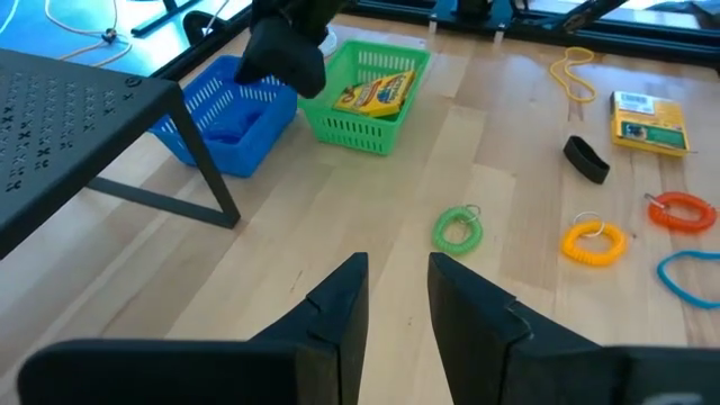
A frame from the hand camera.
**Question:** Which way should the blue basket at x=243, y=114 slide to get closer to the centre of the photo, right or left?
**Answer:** Right.

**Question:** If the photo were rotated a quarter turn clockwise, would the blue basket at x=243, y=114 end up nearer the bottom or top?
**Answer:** Top.

